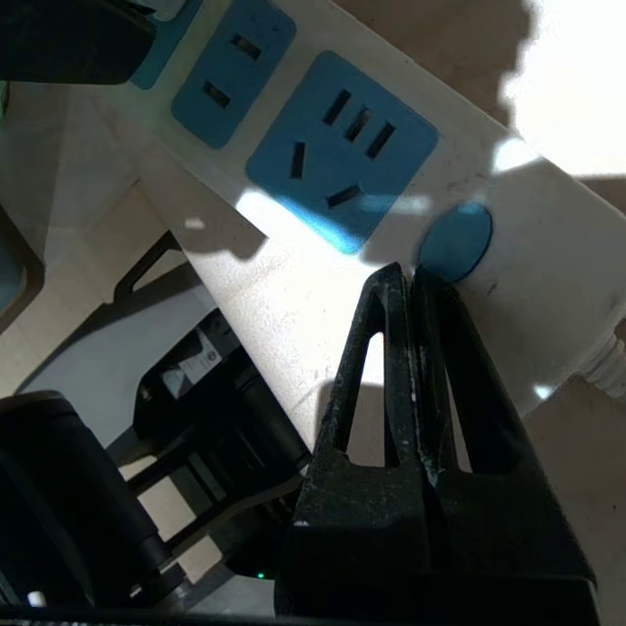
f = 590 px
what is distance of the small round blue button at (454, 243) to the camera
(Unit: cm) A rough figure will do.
13 cm

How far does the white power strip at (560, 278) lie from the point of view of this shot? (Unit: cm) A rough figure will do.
12 cm

